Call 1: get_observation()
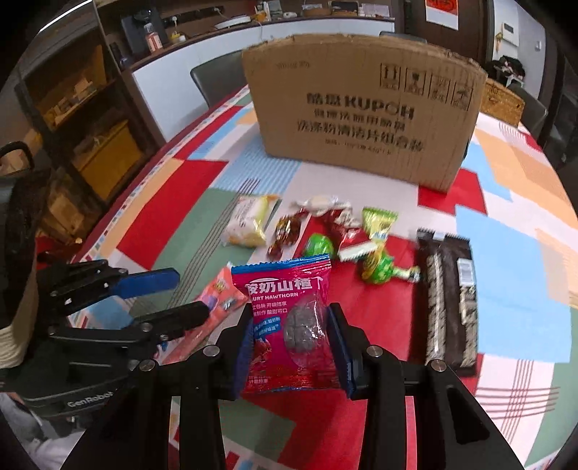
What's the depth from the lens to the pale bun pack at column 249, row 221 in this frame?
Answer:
About 0.192 metres.
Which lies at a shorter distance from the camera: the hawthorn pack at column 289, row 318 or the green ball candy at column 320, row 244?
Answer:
It's the hawthorn pack.
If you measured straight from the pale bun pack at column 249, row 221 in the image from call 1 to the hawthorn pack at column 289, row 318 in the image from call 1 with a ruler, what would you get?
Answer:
That's roughly 0.110 metres.
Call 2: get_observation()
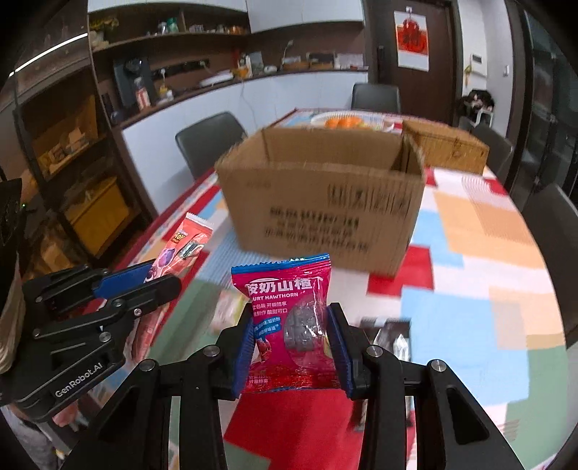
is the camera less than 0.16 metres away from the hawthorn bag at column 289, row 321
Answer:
Yes
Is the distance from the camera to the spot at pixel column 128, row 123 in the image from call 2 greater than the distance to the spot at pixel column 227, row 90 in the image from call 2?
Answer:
No
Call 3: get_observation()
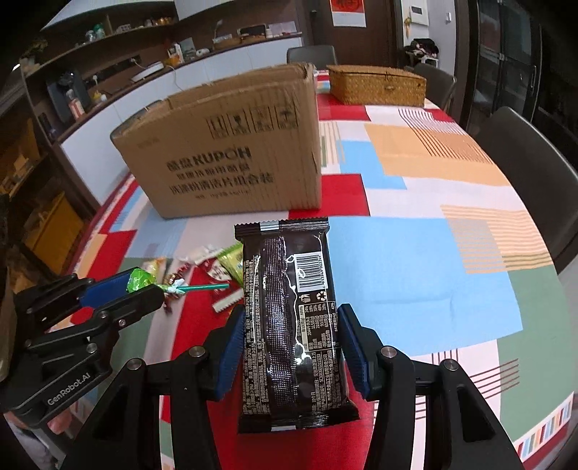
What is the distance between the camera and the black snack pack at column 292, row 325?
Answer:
Roughly 0.109 metres from the viewpoint.
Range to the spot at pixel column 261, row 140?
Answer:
It's about 0.186 metres away.
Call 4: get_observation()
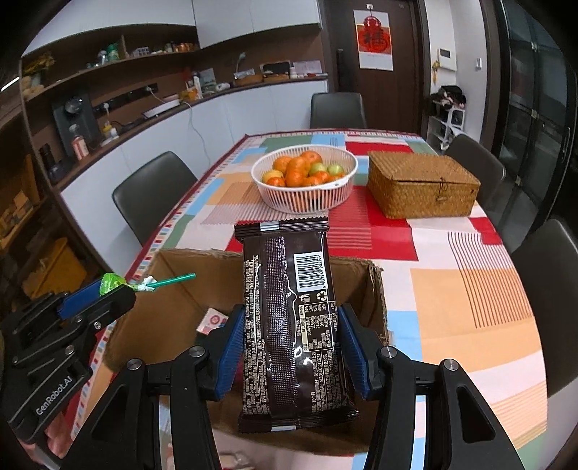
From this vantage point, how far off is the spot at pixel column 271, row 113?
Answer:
It's roughly 1.639 metres from the lens.
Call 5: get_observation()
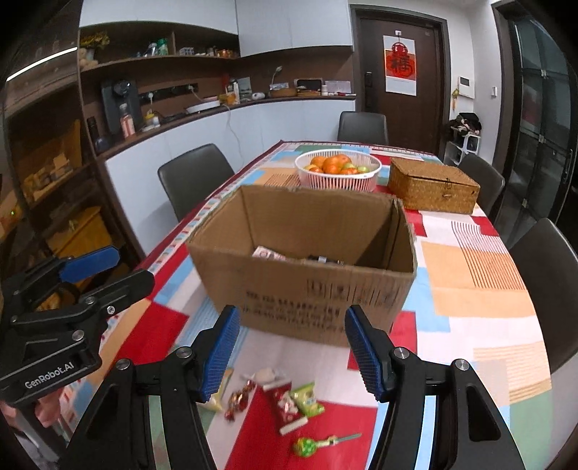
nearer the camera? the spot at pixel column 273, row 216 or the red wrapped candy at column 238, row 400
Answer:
The red wrapped candy at column 238, row 400 is closer.
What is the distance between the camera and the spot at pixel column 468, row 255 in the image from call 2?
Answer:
The camera is 0.284 metres from the spot at pixel column 468, row 255 in the image from call 2.
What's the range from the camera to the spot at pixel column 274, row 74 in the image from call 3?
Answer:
About 0.237 metres from the camera.
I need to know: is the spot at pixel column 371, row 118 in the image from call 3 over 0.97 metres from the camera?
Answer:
No
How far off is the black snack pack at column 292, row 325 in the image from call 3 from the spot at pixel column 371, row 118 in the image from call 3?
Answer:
Best guess: 0.475 metres.
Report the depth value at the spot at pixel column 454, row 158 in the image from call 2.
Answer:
The spot at pixel column 454, row 158 in the image from call 2 sits about 0.455 metres away.
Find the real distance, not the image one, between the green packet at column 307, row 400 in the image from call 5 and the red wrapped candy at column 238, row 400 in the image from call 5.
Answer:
I'd say 0.080 metres.
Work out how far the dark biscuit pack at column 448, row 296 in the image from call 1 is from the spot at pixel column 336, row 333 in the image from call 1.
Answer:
That's roughly 0.108 metres.
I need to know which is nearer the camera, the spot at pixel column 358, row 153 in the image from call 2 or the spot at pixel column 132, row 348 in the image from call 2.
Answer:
It looks like the spot at pixel column 132, row 348 in the image from call 2 is nearer.
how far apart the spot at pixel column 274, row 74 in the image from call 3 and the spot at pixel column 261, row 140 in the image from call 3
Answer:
Around 0.149 metres.
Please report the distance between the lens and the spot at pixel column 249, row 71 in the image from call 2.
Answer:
Looks like 1.414 metres.
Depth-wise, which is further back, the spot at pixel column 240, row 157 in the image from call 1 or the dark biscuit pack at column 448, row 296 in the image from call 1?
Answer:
The spot at pixel column 240, row 157 in the image from call 1 is deeper.
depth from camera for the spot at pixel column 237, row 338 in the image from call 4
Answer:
It's about 0.095 metres away.
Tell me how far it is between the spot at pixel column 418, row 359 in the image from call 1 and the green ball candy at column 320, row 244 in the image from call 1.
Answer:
That's roughly 0.120 metres.
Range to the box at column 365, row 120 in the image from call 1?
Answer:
Depth: 0.180 metres.
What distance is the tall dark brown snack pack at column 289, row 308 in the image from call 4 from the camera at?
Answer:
Depth: 0.113 metres.
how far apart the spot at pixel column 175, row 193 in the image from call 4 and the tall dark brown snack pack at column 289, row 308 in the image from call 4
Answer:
It's about 0.890 metres.
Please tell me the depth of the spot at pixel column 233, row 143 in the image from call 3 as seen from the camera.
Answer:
Maybe 0.189 metres.
